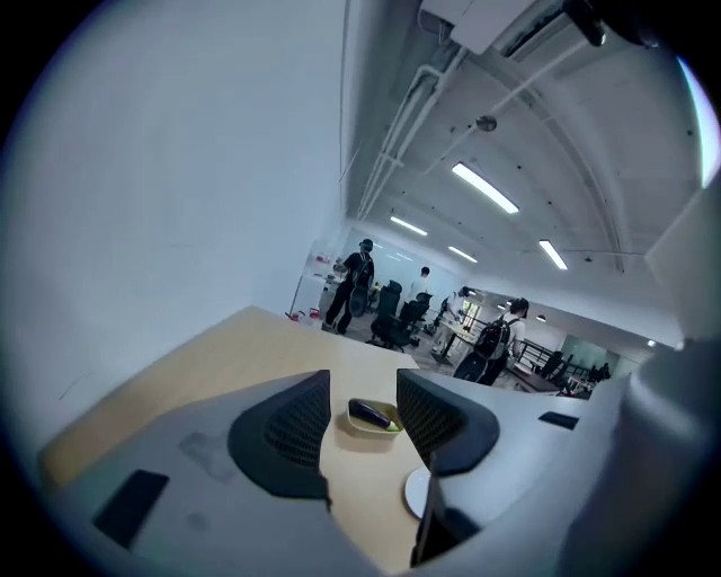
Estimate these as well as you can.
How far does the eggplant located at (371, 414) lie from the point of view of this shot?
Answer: It's 0.389 metres away.
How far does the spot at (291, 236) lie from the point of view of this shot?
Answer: It's 1.107 metres away.
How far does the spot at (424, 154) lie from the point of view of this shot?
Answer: It's 2.568 metres away.
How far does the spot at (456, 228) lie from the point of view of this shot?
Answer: It's 4.387 metres away.
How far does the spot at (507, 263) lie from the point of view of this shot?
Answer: It's 3.997 metres away.
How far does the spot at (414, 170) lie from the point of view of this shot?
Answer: It's 3.157 metres away.
